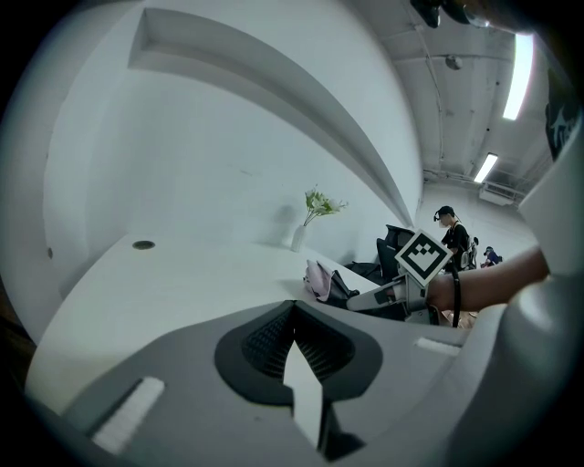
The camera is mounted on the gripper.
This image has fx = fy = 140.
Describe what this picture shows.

A wide-angle gripper view shows a white table against a white wall with a vase of greenery, a pink and dark item near another gripper with a square black-and-white marker, and people in the background.

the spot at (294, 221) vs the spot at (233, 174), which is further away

spot at (294, 221)

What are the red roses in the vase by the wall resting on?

There are no red roses in the vase; it holds green leafy stems, and it stands on the white table.

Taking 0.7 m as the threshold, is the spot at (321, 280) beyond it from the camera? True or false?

False

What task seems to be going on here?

Handling a small item on a table with grippers

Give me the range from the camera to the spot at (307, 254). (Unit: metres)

0.643

